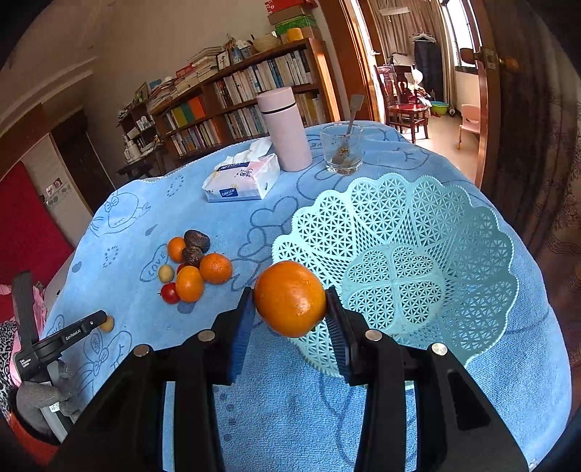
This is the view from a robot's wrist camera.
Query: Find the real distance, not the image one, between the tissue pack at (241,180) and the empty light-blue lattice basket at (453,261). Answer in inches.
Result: Looks like 12.5 in.
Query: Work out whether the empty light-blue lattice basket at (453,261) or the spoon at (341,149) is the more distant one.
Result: The spoon is the more distant one.
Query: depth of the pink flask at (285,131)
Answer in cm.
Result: 35.8 cm from the camera.
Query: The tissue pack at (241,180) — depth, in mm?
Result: It's 350 mm away.
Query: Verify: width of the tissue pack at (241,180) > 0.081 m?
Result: yep
